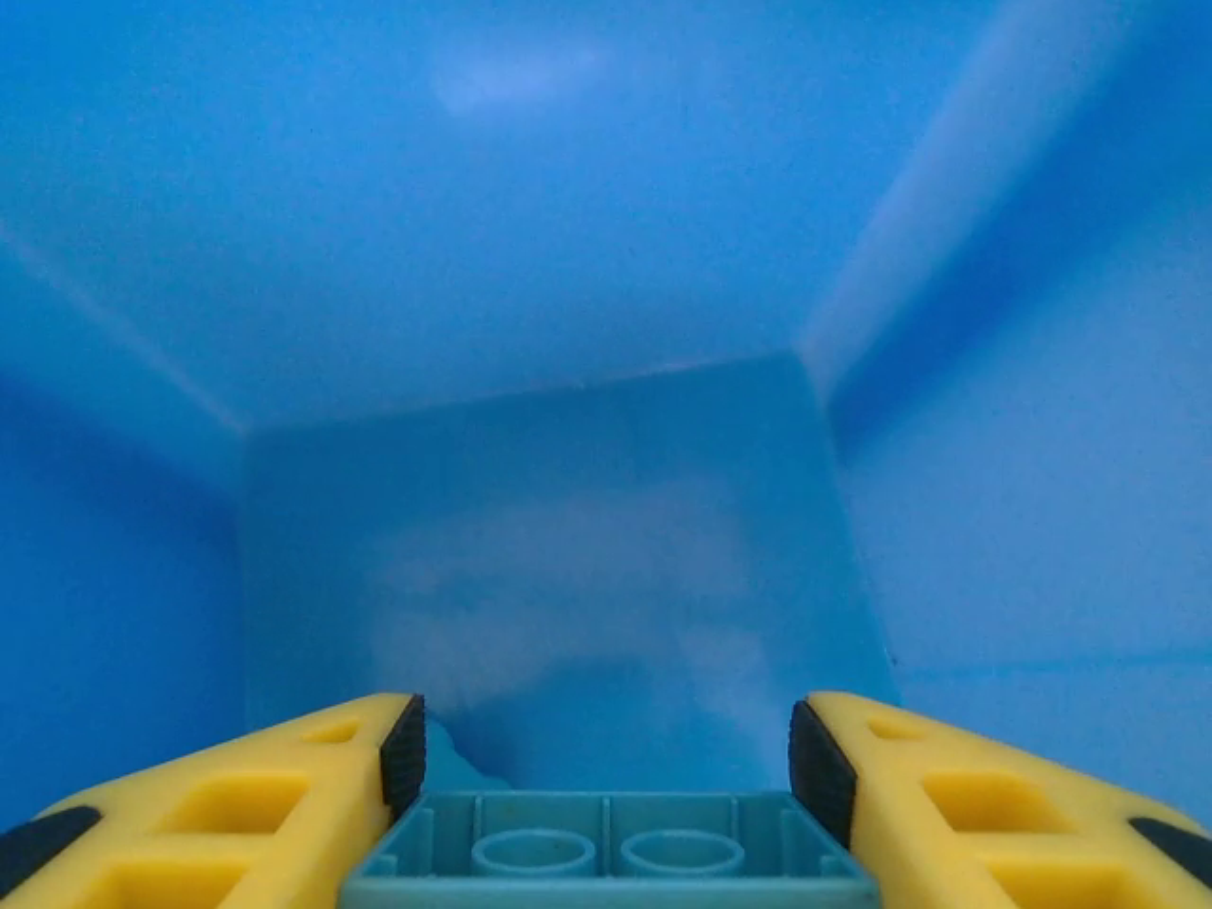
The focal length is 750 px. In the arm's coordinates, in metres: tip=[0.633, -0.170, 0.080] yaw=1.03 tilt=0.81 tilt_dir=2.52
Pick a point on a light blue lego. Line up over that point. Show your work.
Light blue lego: pixel (606, 853)
Where the gripper would land: (588, 732)
Gap right in the image ≈ 0.000 m
Gap up in the image ≈ -0.013 m
Image right, in the arm's axes = (cos(yaw), sin(yaw)) = (cos(1.03), sin(1.03)) = (0.515, 0.857)
Image up, in the arm's axes = (-sin(yaw), cos(yaw)) = (-0.857, 0.515)
Move = gap right · image right + gap up · image up = 0.000 · (0.515, 0.857) + (-0.013) · (-0.857, 0.515) = (0.011, -0.007) m
Target = tip + move = (0.633, -0.170) + (0.011, -0.007) = (0.644, -0.177) m
Length of the move = √(0.011² + (-0.007)²) = 0.013 m
Already lined up (within 0.02 m)? 0.013 < 0.02, so yes
